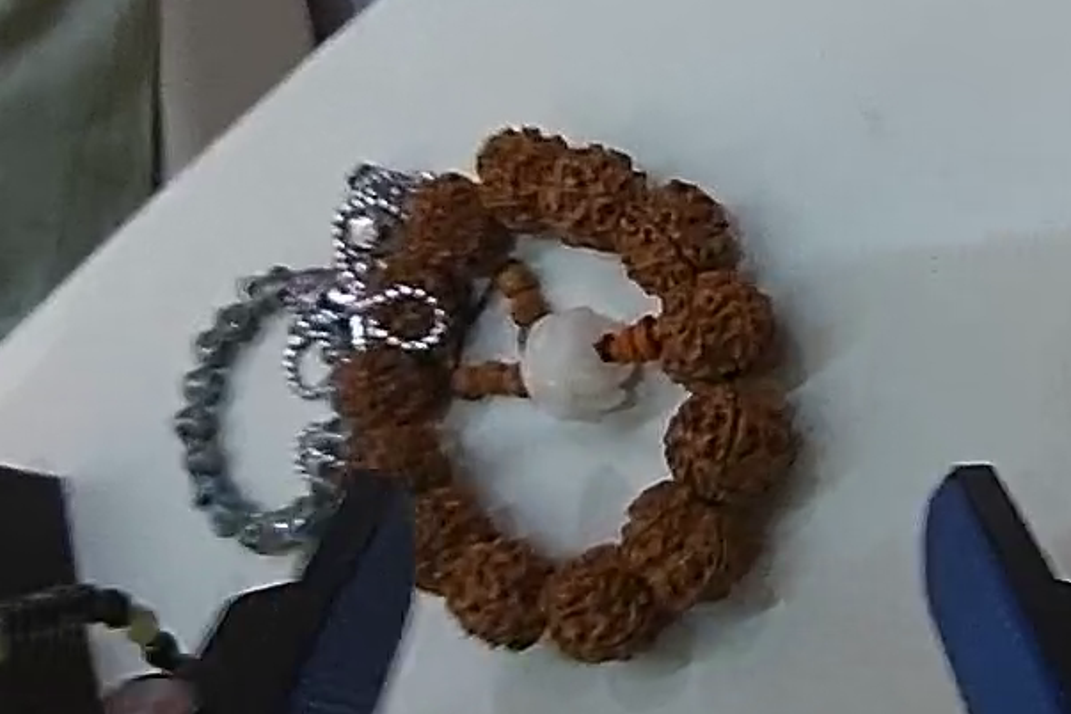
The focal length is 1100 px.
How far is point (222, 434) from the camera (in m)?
0.242
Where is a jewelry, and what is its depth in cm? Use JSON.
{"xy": [688, 542], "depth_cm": 15.5}
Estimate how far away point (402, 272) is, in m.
0.203
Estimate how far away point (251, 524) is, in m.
0.220
